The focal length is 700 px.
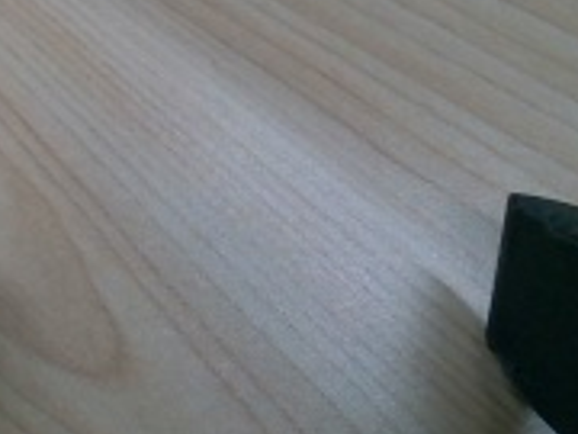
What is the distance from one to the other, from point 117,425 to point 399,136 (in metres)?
0.067

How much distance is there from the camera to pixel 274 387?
10.2 cm

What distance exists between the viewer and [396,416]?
10.4 cm

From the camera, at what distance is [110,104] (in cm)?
11.8

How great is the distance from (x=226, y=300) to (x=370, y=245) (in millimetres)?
25

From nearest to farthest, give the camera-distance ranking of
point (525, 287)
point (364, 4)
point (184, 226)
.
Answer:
point (525, 287) → point (184, 226) → point (364, 4)

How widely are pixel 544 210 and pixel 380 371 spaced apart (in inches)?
1.31

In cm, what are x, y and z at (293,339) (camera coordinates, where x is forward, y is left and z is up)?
(10.6, 0.0, -1.8)

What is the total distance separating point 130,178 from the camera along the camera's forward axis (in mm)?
112

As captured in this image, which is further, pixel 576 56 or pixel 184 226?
pixel 576 56

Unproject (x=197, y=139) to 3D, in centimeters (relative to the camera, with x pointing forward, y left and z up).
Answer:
(11.8, 1.6, 1.3)

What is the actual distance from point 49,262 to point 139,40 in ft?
0.150

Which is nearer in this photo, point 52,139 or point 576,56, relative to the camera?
point 52,139

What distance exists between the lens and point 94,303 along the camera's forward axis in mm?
102

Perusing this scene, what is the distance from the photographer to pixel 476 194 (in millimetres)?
123

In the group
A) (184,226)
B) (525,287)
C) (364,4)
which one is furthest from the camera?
(364,4)

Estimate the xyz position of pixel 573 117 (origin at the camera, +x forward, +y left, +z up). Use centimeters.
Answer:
(13.3, -4.9, 1.8)

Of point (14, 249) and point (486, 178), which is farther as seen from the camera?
point (486, 178)

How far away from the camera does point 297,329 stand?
10.7 cm

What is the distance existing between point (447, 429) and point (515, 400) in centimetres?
1.1

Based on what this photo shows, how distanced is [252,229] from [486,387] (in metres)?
0.040

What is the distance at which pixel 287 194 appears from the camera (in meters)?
0.116

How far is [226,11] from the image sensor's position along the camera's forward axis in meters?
0.131
